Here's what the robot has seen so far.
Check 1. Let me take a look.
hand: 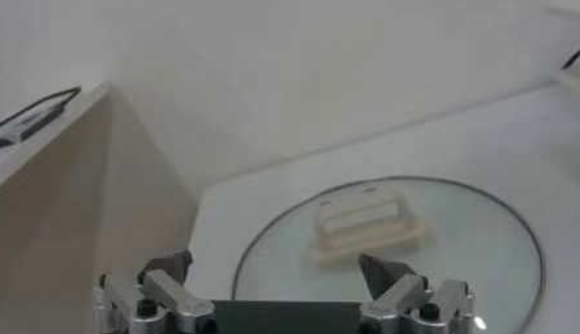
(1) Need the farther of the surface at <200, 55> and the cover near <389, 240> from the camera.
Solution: the surface at <200, 55>
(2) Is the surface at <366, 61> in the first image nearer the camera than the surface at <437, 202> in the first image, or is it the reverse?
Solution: the surface at <437, 202> in the first image
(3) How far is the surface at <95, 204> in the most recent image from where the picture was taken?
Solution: about 66.0 centimeters
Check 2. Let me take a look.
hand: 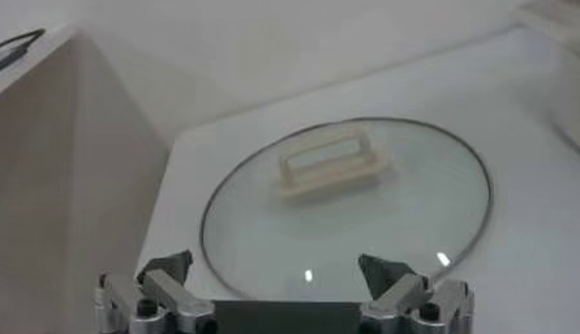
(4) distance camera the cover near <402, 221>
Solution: about 37.7 centimeters
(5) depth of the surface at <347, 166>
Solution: about 40.6 centimeters
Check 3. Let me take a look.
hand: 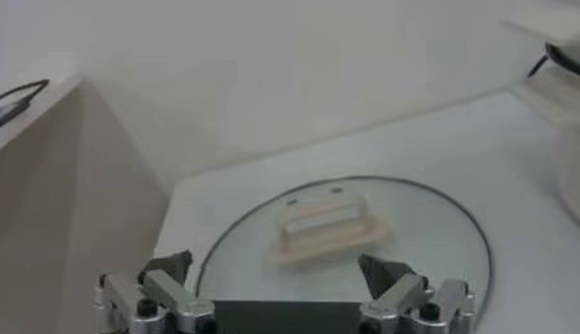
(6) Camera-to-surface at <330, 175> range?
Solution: about 55.7 centimeters
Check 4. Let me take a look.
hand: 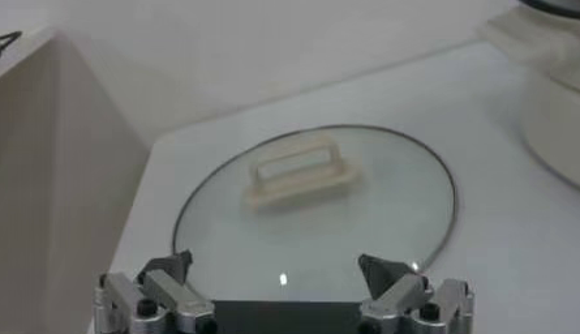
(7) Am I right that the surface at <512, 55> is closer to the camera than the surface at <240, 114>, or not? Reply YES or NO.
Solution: YES
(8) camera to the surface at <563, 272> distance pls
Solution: about 30.8 centimeters
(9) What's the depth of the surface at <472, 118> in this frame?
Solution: about 48.1 centimeters
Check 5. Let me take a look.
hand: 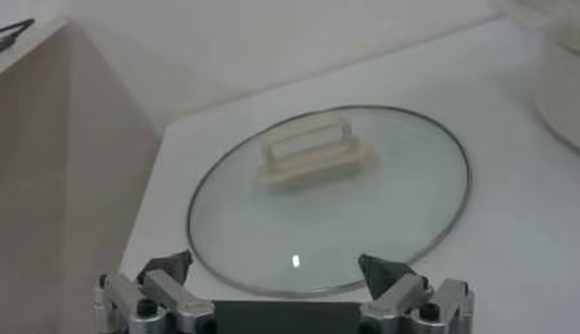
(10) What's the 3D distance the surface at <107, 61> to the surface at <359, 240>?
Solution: about 45.7 centimeters
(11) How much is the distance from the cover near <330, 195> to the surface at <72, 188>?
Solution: about 50.4 centimeters
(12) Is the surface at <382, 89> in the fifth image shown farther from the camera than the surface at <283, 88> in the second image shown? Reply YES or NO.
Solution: NO
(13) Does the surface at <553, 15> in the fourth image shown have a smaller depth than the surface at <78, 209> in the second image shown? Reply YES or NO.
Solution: YES
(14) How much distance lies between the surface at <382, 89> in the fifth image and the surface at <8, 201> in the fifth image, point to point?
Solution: about 64.3 centimeters
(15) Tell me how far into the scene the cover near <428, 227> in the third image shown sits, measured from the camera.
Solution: about 42.8 centimeters
